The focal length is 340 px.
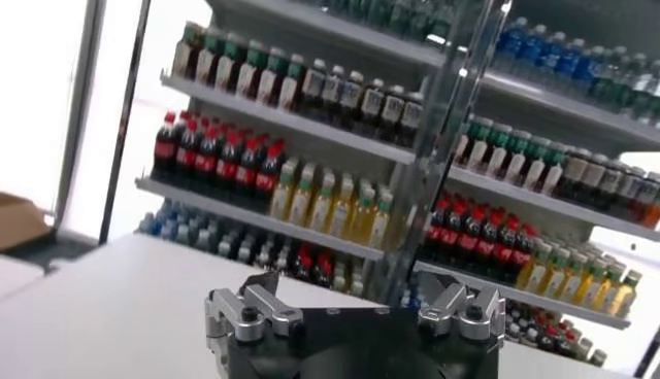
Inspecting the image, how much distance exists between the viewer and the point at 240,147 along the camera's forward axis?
1.170m

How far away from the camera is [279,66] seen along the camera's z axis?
1.145 m

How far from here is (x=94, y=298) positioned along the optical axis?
0.443m

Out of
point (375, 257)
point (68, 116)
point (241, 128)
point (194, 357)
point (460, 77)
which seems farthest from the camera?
point (68, 116)

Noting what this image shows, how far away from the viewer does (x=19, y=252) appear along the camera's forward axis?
164.1 cm

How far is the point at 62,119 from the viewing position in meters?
1.748

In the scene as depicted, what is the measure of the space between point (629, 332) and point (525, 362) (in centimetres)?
171.0

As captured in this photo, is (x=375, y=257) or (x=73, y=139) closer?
(x=375, y=257)

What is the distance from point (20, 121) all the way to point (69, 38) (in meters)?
0.511

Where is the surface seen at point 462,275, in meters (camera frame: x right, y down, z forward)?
(0.473, 0.288, 1.212)

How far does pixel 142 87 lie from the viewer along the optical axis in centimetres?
163.0

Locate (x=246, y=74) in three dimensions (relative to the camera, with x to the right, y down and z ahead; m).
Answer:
(-0.280, -0.405, 1.142)

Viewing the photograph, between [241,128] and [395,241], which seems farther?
[241,128]

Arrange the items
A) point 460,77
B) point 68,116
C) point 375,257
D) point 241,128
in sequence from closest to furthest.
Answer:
point 460,77
point 375,257
point 241,128
point 68,116

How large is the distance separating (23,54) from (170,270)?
1.908m

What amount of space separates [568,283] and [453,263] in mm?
439

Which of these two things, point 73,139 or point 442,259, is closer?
point 442,259

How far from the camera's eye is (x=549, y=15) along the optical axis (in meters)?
1.328

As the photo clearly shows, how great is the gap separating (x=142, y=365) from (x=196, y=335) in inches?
3.01

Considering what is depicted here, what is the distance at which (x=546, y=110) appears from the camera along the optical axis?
1300 millimetres

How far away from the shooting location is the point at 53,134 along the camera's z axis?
1.770 m

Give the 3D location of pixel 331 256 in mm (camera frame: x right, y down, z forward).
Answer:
(6, 249, 1369)

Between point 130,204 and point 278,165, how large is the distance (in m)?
1.014
